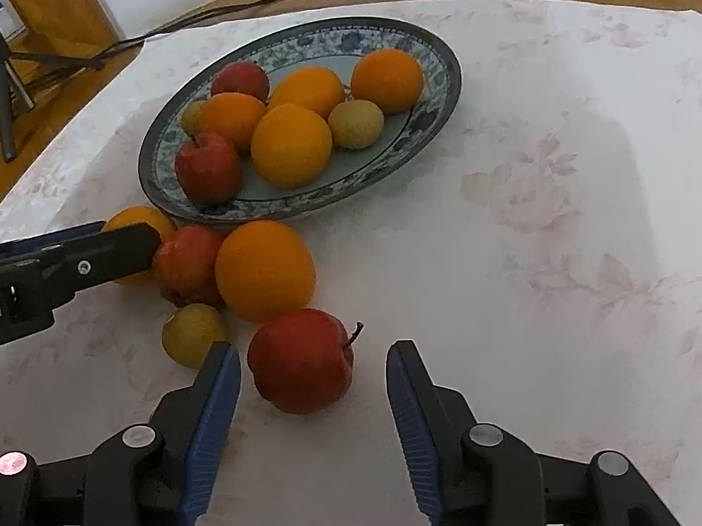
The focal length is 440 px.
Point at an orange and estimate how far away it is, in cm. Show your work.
Position in the image: (265, 267)
Endpoints: (218, 286), (309, 253)
Apparent size = sqrt((309 - 218)**2 + (286 - 253)**2) = 97 px
Real size ~ 3.2 cm
Distance = focal length * real size / apparent size = 440 * 3.2 / 97 = 14.5 cm
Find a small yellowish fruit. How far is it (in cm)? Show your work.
Position in the image: (356, 122)
Endpoints: (332, 132), (384, 115)
Apparent size = sqrt((384 - 332)**2 + (132 - 115)**2) = 55 px
Real size ~ 2.4 cm
Distance = focal length * real size / apparent size = 440 * 2.4 / 55 = 19.2 cm
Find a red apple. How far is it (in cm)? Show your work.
Position in the image: (300, 358)
Endpoints: (247, 350), (352, 371)
Apparent size = sqrt((352 - 247)**2 + (371 - 350)**2) = 107 px
Real size ~ 3.1 cm
Distance = focal length * real size / apparent size = 440 * 3.1 / 107 = 12.7 cm
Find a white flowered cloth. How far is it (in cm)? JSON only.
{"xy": [633, 248], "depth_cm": 13.1}
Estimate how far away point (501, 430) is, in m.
0.076
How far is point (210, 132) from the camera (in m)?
0.201
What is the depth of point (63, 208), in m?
0.258
